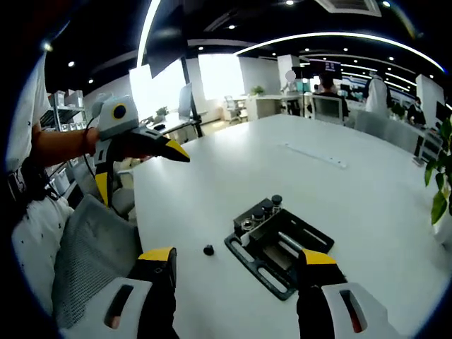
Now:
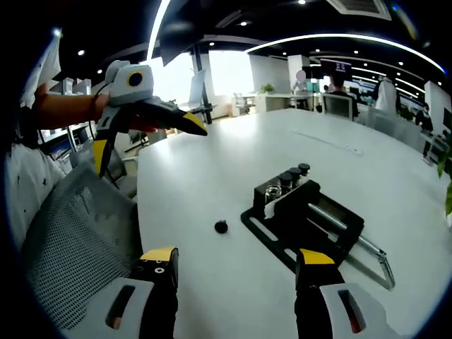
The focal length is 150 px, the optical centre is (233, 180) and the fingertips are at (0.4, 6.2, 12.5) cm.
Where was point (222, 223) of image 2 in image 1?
[209, 249]
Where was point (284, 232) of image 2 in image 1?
[260, 254]
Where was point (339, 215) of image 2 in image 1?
[308, 238]
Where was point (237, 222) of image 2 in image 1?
[222, 245]
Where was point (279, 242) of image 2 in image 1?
[255, 263]
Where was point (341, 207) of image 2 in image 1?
[312, 230]
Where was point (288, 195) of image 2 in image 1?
[261, 226]
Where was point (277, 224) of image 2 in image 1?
[253, 249]
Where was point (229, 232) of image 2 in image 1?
[215, 254]
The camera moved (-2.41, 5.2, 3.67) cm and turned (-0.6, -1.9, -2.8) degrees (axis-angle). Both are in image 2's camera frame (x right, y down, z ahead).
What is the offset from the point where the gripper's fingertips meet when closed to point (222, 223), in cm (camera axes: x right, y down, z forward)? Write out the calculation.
Match in image 1: (209, 249)
Lens distortion: too large to triangulate
Depth by eye: about 20.4 cm
Right of the camera: about -1.7 cm
Down from the camera: about 6.1 cm
From the fingertips = (right, down, depth) - fingertips = (-1.7, 6.1, 20.4) - (0.4, 6.2, 12.5) = (-2.1, -0.1, 7.9) cm
If I closed now, would that point be between the fingertips? no
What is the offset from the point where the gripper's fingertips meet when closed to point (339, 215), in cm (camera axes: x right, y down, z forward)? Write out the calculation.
Match in image 1: (308, 238)
Lens distortion: too large to triangulate
Depth by eye: about 16.5 cm
Right of the camera: about 14.4 cm
Down from the camera: about 4.7 cm
From the fingertips = (right, down, depth) - fingertips = (14.4, 4.7, 16.5) - (0.4, 6.2, 12.5) = (14.0, -1.5, 4.0) cm
If I closed now, would that point be between the fingertips? no
